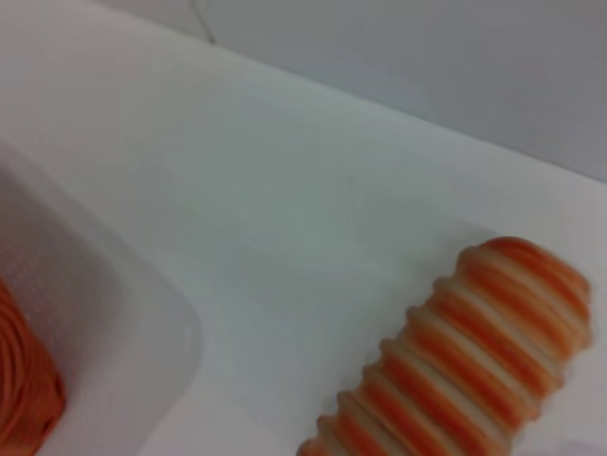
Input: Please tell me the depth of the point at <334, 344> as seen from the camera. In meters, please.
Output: 0.290 meters
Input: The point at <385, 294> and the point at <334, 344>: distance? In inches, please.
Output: 1.4 inches
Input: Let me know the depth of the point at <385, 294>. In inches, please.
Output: 11.7 inches
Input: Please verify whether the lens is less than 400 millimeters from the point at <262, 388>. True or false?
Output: True
